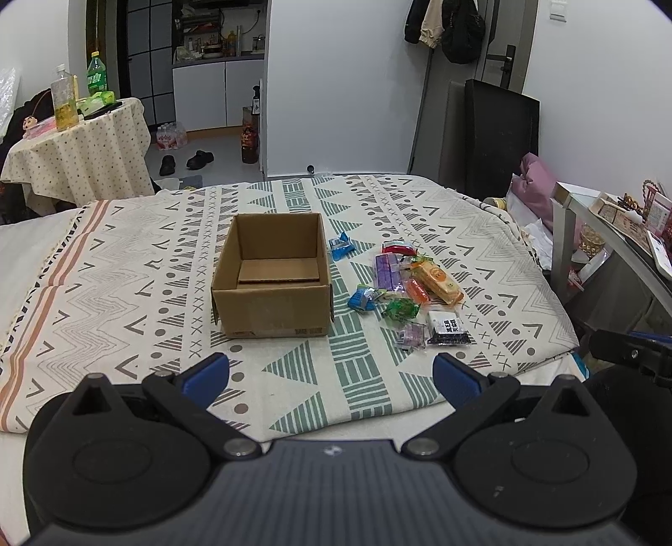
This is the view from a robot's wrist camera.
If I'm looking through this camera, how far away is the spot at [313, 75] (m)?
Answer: 1.421
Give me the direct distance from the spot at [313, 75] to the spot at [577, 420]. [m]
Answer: 1.785
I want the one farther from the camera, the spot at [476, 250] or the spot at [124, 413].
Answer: spot at [476, 250]
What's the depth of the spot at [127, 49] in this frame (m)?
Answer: 2.015
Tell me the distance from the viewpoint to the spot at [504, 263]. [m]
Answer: 0.606
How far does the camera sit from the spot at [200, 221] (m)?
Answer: 0.695
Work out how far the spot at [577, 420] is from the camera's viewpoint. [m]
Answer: 0.055
